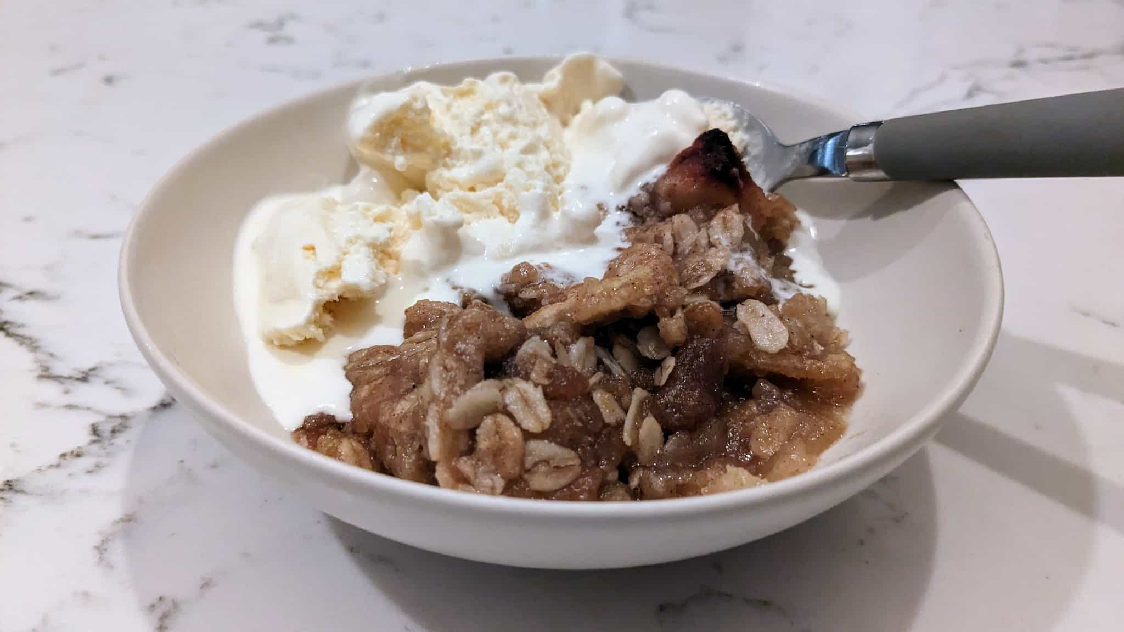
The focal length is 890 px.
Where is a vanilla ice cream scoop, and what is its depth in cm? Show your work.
Position in the image: (320, 261)
Opposite edges: (258, 319), (388, 205)
Span in the image = sqrt((388 - 258)^2 + (319 - 205)^2) = 173 px
Actual span ≈ 3.6 cm
Depth = focal length * actual span / span in the image = 890 * 3.6 / 173 = 18.5 cm
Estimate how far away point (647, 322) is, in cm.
16.1
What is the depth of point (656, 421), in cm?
14.8
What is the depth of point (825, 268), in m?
0.20
